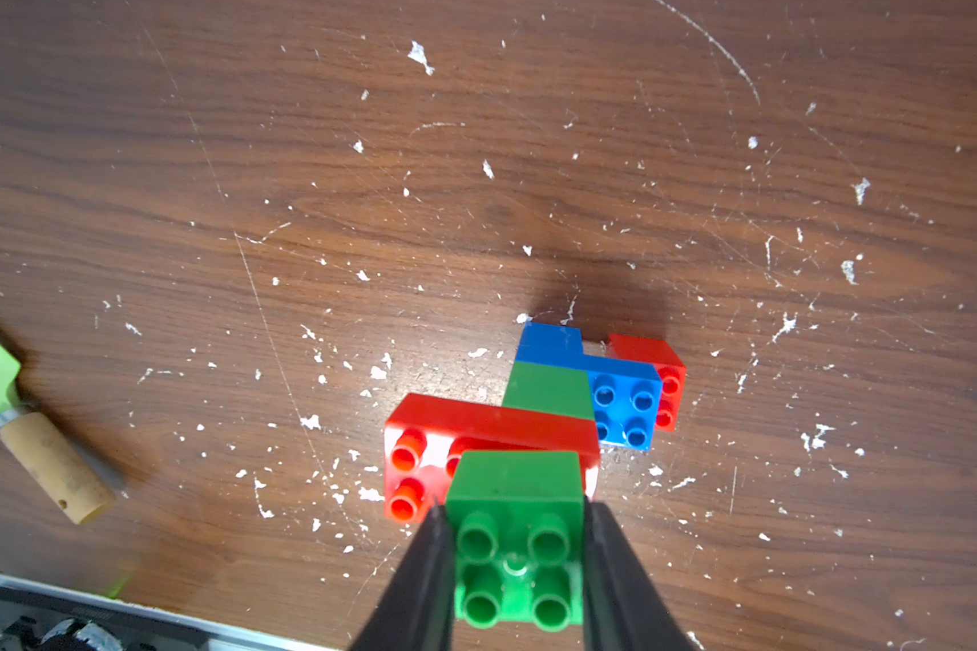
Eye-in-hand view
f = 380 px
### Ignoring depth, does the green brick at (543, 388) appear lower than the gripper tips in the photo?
No

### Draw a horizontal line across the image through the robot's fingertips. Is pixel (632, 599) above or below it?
Below

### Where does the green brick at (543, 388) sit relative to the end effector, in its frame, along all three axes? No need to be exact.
Right 13 mm, up 0 mm, forward 54 mm

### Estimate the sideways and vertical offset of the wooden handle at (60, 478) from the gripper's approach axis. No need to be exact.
Left 304 mm, down 122 mm

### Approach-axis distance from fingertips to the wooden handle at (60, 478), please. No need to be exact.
120 mm

